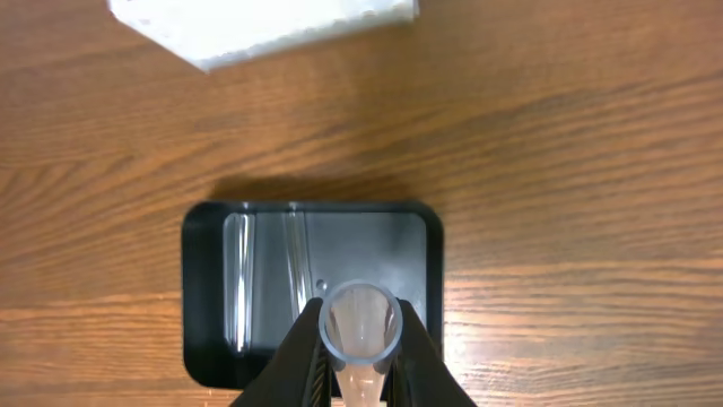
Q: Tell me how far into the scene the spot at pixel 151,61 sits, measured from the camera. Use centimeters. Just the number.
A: 31.9
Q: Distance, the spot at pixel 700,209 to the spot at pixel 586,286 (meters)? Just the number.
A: 0.090
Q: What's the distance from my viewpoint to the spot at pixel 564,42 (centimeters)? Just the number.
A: 26.4
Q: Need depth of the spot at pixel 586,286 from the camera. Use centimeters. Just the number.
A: 26.0
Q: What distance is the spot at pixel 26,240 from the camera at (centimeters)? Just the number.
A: 34.0
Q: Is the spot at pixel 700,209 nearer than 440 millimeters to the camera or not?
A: Yes.
